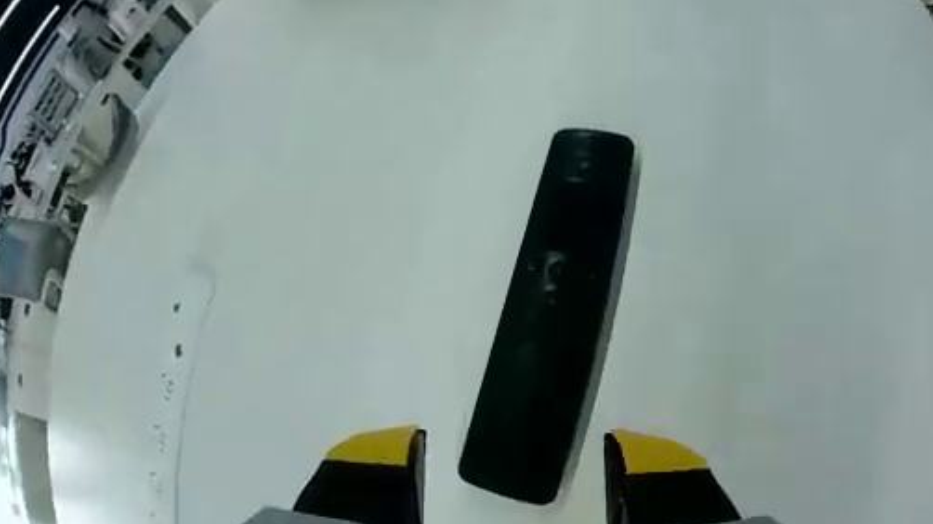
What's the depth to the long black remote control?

5.3 inches.

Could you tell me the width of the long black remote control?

1.5 inches.

